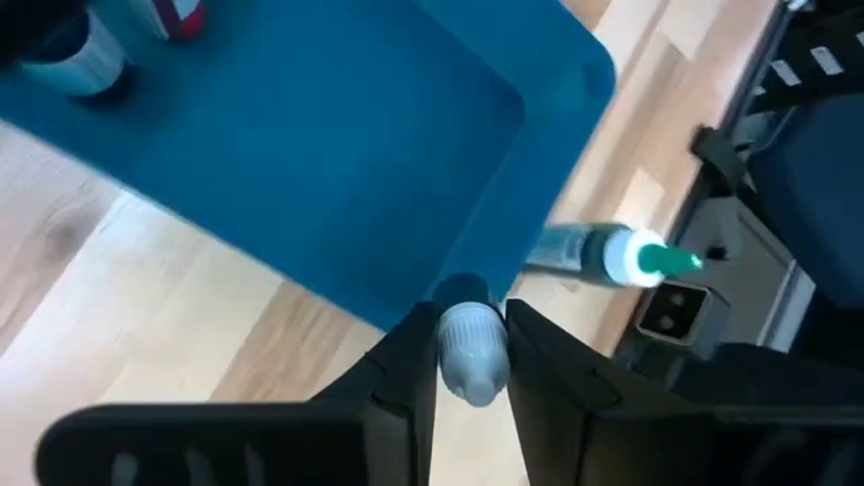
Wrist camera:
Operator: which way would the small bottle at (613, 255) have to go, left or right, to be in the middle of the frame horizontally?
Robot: left
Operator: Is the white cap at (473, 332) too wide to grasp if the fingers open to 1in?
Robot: No.
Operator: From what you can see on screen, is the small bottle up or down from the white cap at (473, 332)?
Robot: up
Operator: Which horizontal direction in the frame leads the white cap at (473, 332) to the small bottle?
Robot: right
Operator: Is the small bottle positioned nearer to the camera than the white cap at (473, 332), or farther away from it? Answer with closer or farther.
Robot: farther
